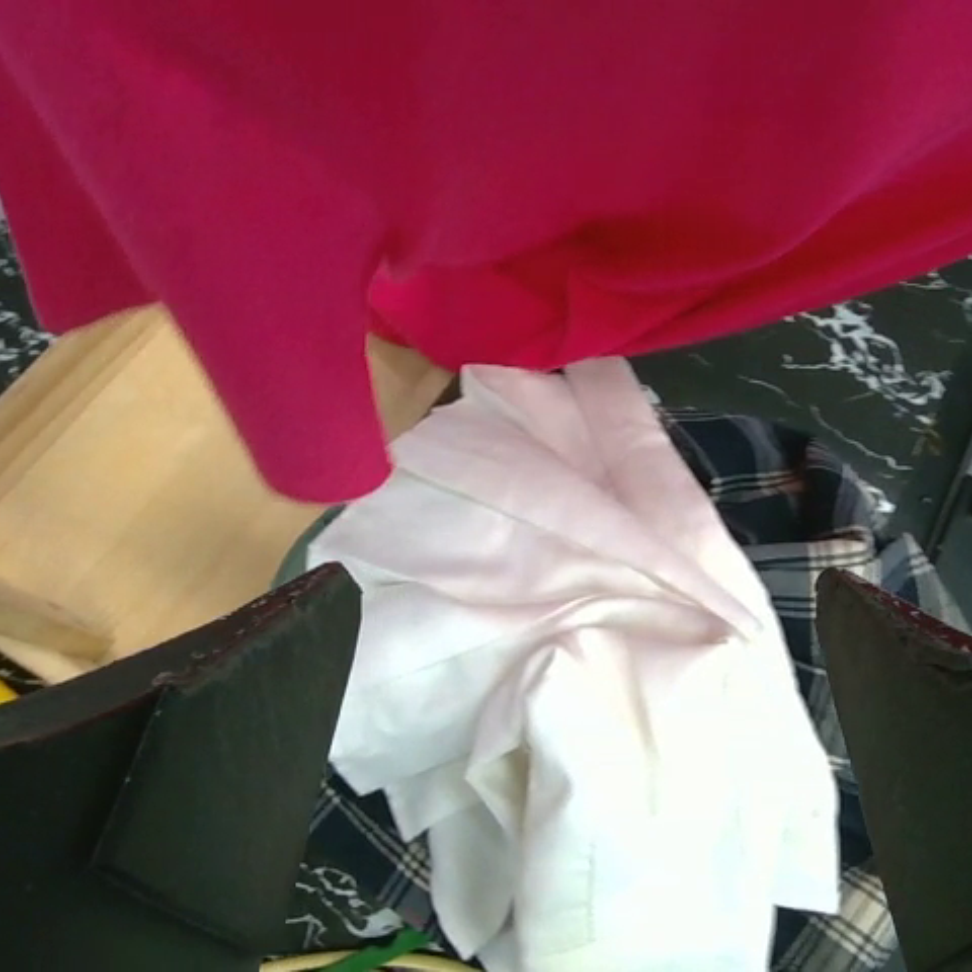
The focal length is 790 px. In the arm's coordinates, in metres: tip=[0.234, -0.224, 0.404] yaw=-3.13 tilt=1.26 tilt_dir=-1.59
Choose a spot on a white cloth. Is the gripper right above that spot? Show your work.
White cloth: at (574, 707)
Where the gripper would land: (551, 717)
Gap right in the picture ~ 0.009 m
Gap up in the picture ~ 0.004 m
Picture right, in the arm's axes = (cos(yaw), sin(yaw)) = (cos(-3.13), sin(-3.13)) = (-1.000, -0.012)
Picture up, in the arm's axes = (-sin(yaw), cos(yaw)) = (0.012, -1.000)
Move = gap right * picture right + gap up * picture up = 0.009 * (-1.000, -0.012) + 0.004 * (0.012, -1.000) = (-0.009, -0.004) m
New position = tip + move = (0.234, -0.224) + (-0.009, -0.004) = (0.225, -0.228) m
Distance to move = sqrt((-0.009)**2 + (-0.004)**2) = 0.010 m
Lined up (within 0.02 m)? 0.010 < 0.02, so yes
